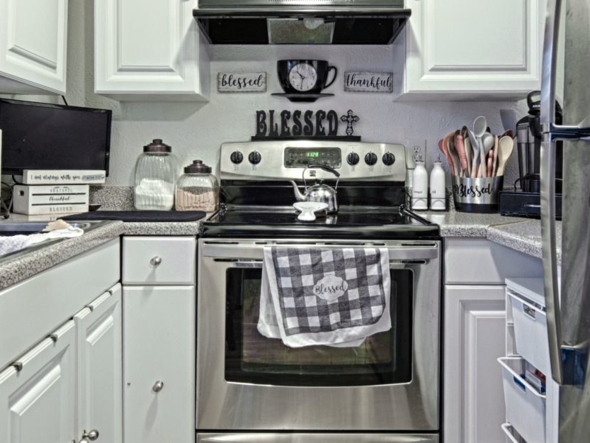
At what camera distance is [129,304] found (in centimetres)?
193

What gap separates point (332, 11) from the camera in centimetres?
203

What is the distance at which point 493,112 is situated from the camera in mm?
2501

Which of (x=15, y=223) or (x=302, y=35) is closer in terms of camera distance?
(x=15, y=223)

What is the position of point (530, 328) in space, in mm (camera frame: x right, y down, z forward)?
(519, 235, 1384)

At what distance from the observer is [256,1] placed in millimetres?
2092

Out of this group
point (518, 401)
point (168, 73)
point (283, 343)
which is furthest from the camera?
point (168, 73)

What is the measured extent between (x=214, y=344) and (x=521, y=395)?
90 cm

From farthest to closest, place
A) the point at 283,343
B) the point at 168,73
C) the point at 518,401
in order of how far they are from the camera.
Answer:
the point at 168,73 > the point at 283,343 > the point at 518,401

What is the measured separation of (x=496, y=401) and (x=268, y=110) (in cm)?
137

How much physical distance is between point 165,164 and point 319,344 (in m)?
1.00

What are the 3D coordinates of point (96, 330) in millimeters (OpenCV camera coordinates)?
(-507, 279, 1656)

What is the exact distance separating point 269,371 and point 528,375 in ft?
2.62

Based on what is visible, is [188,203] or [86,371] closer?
[86,371]

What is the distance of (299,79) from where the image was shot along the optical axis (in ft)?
8.05

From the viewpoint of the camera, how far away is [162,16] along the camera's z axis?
2.20 meters

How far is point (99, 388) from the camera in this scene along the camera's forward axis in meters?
1.68

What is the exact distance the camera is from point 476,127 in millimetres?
2413

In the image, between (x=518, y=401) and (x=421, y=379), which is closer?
(x=518, y=401)

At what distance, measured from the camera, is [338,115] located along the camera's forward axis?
252cm

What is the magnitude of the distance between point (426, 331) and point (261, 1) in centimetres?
118

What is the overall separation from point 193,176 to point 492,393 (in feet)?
4.13

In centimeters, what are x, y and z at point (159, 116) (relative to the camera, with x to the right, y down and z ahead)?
(-54, -41, 255)
